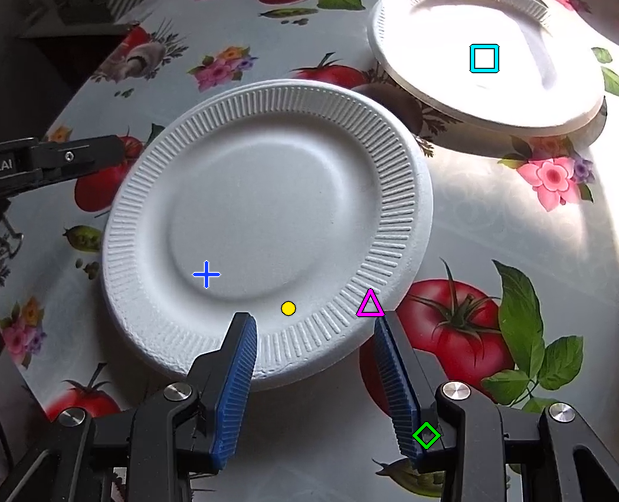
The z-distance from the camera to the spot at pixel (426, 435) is 70 mm.
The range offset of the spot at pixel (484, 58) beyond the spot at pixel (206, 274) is 35 mm.
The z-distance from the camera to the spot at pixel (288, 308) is 155 mm.
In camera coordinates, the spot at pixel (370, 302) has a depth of 138 mm.
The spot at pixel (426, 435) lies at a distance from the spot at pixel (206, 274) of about 132 mm.
